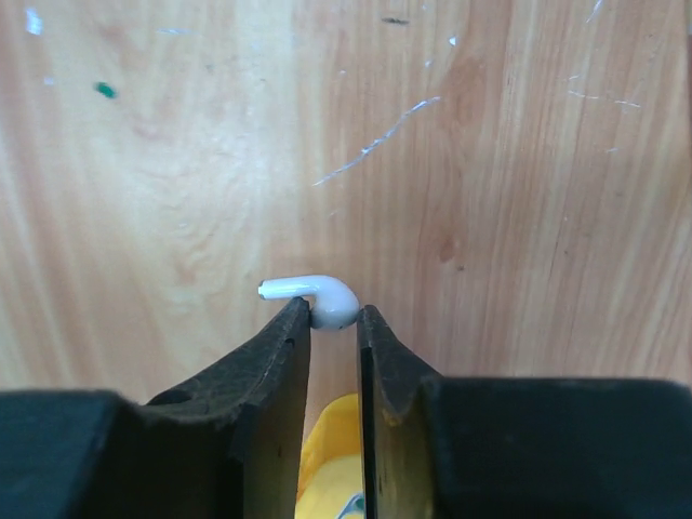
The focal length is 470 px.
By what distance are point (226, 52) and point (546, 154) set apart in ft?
0.330

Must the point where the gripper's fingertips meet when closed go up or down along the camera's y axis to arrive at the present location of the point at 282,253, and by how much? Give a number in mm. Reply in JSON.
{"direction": "up", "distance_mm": 19}

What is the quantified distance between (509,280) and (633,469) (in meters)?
0.134

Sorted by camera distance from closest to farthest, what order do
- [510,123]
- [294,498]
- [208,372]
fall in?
[208,372]
[294,498]
[510,123]

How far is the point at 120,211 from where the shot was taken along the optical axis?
0.502ft

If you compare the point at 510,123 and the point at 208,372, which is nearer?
the point at 208,372

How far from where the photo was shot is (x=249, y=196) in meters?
0.150

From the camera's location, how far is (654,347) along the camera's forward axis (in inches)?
6.59

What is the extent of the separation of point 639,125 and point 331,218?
98mm

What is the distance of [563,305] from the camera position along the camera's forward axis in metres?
0.162

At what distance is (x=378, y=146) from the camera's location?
0.467 ft

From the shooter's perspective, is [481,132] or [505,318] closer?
[481,132]

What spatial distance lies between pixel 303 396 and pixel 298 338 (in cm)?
2.1

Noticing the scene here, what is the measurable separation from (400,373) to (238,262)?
0.288 feet

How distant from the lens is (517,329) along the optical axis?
166 mm

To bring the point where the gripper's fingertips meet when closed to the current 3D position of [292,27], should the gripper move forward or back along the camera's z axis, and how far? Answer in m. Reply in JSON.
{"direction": "back", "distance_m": 0.019}

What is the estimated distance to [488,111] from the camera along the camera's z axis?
137 millimetres

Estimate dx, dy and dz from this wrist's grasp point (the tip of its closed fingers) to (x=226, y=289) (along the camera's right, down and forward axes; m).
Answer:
(-0.038, -0.007, 0.014)

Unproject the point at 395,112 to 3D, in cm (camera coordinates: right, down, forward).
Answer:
(1.5, -4.4, 13.8)

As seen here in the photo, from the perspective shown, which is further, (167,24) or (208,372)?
(167,24)

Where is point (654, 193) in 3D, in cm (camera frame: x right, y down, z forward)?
(9.9, -2.1, 14.5)

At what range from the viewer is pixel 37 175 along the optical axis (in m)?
0.149

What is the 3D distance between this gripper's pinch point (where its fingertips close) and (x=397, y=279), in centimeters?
2.6

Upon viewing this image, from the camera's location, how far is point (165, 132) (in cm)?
14.3

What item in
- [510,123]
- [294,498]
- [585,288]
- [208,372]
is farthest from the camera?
[585,288]

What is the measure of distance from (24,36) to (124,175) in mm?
46

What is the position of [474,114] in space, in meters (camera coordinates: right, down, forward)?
(0.038, -0.044, 0.138)
